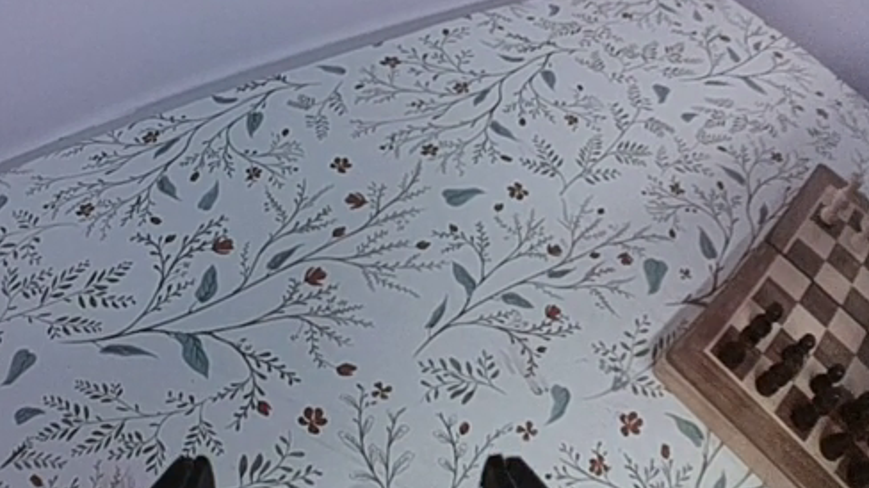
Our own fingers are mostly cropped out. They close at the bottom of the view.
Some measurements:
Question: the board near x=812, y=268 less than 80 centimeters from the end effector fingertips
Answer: yes

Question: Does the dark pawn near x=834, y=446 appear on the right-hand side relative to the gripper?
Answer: yes

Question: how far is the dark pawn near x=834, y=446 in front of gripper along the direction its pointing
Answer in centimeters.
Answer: 10.9 centimeters

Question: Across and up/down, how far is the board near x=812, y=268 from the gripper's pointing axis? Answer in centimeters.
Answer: right 35.1 centimeters; down 13.1 centimeters

